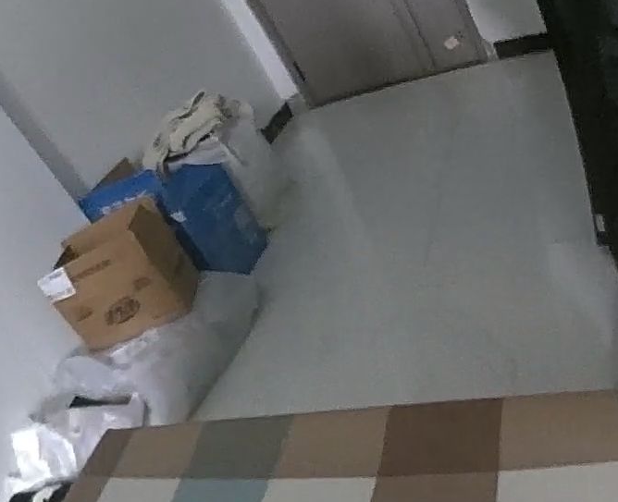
Which object, the surface at (142, 351) or the surface at (295, 230), has more distance to the camera?
=> the surface at (295, 230)
Which object, the surface at (488, 160) or the surface at (82, 484), has more distance to the camera?
=> the surface at (488, 160)
Which object, the surface at (345, 80) or the surface at (215, 249), has more distance to the camera?
=> the surface at (345, 80)
the depth at the surface at (124, 241)? A rough figure will do. Don't use digits.
=> one hundred nine centimetres
Estimate the true distance between the surface at (82, 484) and the surface at (215, 249). A rough figure will do. Don't use digits.
=> one hundred two centimetres
